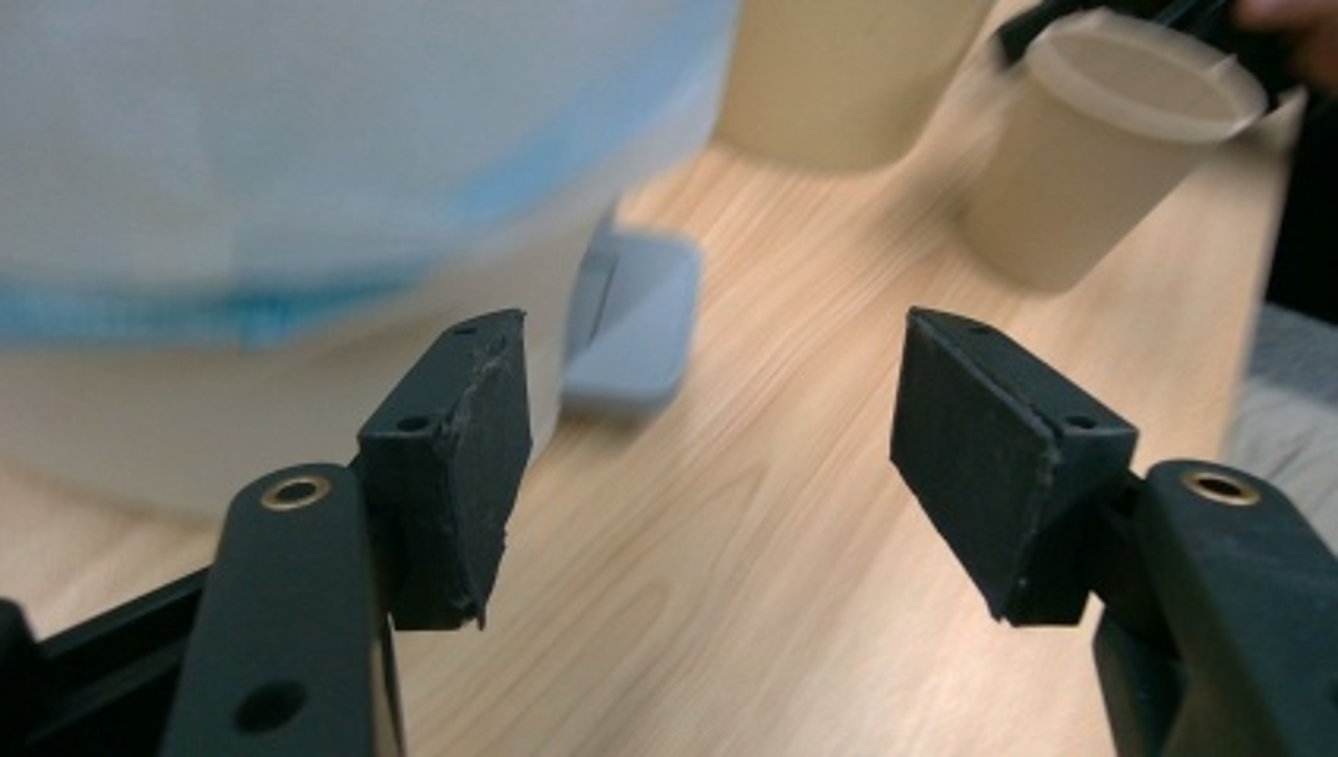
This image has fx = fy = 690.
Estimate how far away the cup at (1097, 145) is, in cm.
24.8
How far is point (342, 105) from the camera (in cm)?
7.6
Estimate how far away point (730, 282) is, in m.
0.267
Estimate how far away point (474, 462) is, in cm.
8.4
